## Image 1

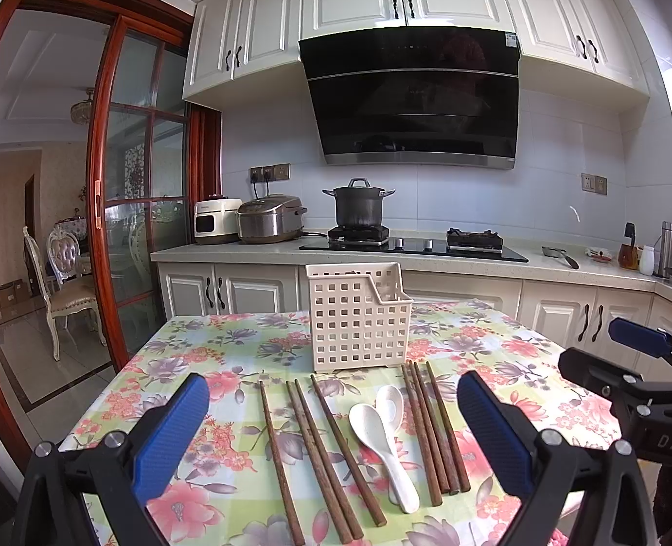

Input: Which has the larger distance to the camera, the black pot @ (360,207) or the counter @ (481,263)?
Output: It would be the black pot.
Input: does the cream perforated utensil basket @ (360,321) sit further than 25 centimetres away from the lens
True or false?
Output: true
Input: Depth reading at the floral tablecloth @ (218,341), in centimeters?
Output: About 53.1 centimetres from the camera.
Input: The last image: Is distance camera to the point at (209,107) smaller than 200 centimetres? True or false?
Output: true
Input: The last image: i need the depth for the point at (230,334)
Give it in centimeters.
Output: Its depth is about 56.2 centimetres.
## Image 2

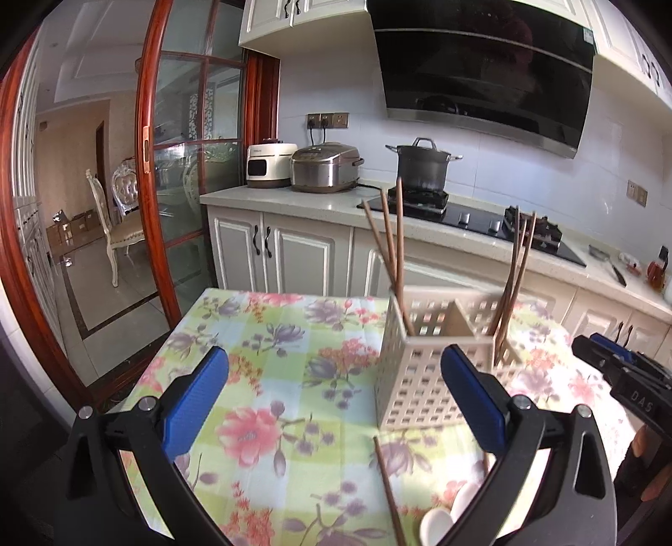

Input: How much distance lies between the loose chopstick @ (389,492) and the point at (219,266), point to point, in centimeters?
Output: Roughly 126.3 centimetres.
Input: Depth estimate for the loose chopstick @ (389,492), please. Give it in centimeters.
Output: It's roughly 18.4 centimetres from the lens.
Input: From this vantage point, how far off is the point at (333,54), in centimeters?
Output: About 104.2 centimetres from the camera.
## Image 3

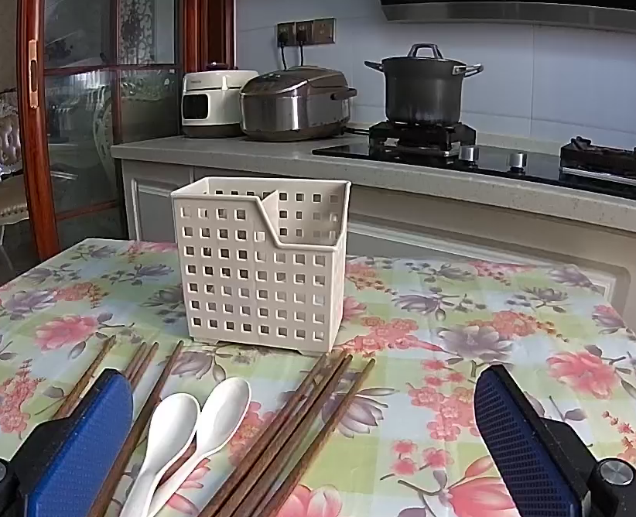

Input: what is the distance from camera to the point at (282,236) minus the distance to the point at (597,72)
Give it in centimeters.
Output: Close to -58.5 centimetres.
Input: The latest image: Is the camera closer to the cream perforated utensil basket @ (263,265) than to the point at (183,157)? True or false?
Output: true
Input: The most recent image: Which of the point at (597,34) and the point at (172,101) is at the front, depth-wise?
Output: The point at (597,34) is closest.
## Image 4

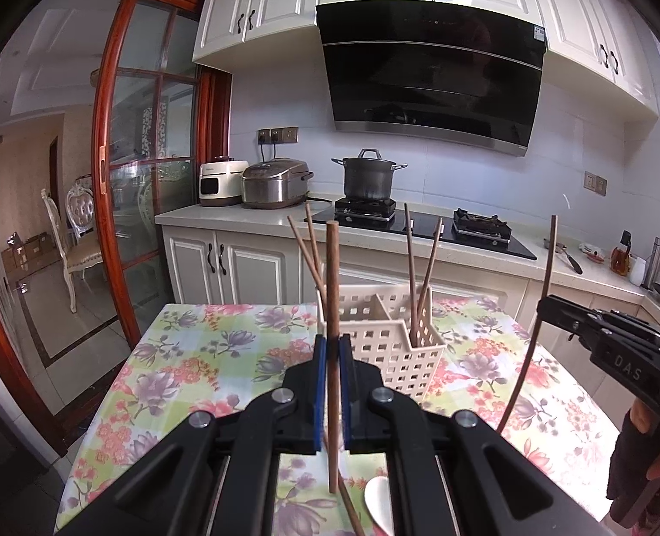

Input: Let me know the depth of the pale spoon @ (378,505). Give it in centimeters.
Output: 18.2 centimetres, roughly.
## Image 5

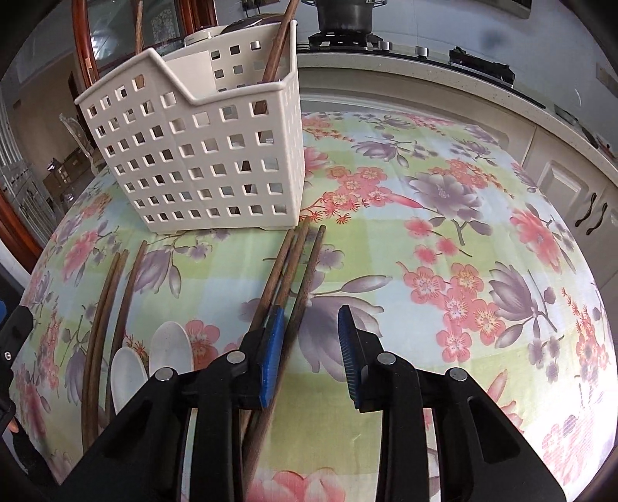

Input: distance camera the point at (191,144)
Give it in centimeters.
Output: Looks like 11.8 centimetres.
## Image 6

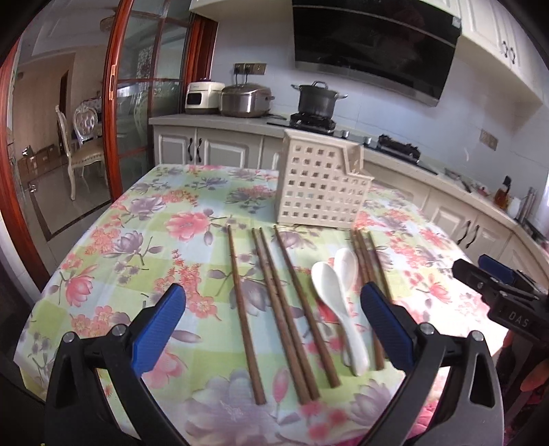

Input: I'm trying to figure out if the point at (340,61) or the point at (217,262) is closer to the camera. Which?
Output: The point at (217,262).
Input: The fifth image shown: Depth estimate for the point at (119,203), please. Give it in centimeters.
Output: 24.2 centimetres.
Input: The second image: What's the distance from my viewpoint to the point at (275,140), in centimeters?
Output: It's roughly 112.6 centimetres from the lens.
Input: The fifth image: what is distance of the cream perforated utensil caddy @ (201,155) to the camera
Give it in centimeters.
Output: Close to 12.5 centimetres.
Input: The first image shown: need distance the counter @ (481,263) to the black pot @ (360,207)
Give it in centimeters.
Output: About 51.6 centimetres, straight-line.
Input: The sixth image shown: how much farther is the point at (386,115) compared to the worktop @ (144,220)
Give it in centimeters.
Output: Around 74.4 centimetres, I think.
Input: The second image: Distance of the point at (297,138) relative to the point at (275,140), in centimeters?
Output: Straight line: 29.9 centimetres.
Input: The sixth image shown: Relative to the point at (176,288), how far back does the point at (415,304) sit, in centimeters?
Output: Around 13.2 centimetres, I think.
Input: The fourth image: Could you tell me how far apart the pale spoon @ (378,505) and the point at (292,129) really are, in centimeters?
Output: ~152.9 centimetres
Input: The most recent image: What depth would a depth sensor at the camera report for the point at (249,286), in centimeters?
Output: I'd estimate 23.8 centimetres.
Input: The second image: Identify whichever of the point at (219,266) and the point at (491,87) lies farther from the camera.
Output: The farther one is the point at (219,266).
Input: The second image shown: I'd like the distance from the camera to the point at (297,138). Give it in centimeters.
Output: That's 137.7 centimetres.
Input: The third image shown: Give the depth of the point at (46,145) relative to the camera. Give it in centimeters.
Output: About 133.6 centimetres from the camera.
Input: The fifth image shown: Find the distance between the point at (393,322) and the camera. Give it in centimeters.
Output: The camera is 13.0 centimetres from the point at (393,322).
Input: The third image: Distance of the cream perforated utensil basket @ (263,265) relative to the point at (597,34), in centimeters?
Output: Straight line: 118.5 centimetres.
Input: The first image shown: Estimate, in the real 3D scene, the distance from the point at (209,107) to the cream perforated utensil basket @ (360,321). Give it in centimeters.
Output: Around 173.6 centimetres.
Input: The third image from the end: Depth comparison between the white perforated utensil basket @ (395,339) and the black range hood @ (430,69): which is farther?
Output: I'd go with the black range hood.
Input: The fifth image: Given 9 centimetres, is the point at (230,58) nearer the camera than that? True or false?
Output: false
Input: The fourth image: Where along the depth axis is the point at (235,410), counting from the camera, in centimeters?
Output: I'd say 30.1 centimetres.
